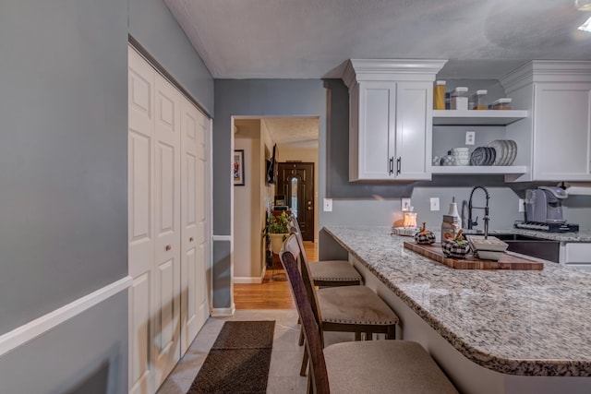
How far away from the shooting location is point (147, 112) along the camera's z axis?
1.48m

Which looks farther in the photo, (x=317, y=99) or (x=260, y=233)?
(x=260, y=233)

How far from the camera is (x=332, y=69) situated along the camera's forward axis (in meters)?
2.43

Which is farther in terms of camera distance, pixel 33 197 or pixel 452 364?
pixel 452 364

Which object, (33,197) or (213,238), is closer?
(33,197)

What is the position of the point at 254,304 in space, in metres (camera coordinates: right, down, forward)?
(-0.45, 1.18, 2.93)

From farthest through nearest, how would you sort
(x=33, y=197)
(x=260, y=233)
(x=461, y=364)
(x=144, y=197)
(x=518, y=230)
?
(x=260, y=233), (x=518, y=230), (x=144, y=197), (x=461, y=364), (x=33, y=197)

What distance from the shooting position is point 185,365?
1881 mm

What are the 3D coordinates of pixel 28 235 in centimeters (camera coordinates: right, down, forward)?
(-72, 10, 72)

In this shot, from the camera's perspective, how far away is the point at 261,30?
6.07 feet

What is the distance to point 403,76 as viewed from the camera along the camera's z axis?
227 cm

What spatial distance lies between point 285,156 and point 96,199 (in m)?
6.18

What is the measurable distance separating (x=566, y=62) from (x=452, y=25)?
1.28 metres

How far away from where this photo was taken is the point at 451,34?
1.88 metres

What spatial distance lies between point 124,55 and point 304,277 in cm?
123

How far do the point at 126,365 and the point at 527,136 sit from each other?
10.7 ft

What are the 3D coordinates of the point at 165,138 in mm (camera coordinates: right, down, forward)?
(-820, -368, 1695)

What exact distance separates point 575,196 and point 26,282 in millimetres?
3848

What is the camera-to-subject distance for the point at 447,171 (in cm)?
232

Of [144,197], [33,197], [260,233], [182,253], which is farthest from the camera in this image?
[260,233]

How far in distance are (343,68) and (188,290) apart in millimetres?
2288

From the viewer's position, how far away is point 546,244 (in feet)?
6.77

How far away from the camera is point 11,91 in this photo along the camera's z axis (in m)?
0.68
